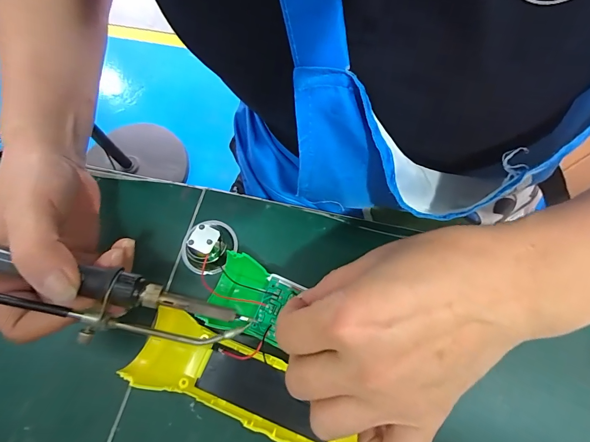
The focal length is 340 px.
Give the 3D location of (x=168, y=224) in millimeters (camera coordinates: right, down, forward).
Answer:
(-103, 3, 274)

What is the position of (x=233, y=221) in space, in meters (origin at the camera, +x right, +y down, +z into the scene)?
(-0.050, 0.000, 0.276)

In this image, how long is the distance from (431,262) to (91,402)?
0.777 ft

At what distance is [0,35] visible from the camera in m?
0.242

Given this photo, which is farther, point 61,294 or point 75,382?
point 75,382

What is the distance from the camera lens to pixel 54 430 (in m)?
0.221

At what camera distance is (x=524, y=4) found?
0.122m

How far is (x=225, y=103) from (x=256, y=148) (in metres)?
0.794

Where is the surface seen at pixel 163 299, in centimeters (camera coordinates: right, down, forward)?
(-7.5, 4.5, 19.1)

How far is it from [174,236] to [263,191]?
0.116 metres

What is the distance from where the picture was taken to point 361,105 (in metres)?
0.160

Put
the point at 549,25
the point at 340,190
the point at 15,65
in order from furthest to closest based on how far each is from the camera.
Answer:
the point at 15,65
the point at 340,190
the point at 549,25

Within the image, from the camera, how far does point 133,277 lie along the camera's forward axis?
18.9cm

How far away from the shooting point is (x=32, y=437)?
0.221m

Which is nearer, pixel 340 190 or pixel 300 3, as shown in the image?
pixel 300 3

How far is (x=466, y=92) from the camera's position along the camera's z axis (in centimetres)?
14.9

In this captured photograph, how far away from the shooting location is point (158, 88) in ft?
2.772

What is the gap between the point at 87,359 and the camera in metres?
0.237

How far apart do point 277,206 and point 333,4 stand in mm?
163

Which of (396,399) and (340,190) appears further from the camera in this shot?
(340,190)

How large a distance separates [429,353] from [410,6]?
0.141 m

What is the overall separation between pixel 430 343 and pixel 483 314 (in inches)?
0.98

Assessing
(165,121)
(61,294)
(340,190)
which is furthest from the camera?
(165,121)
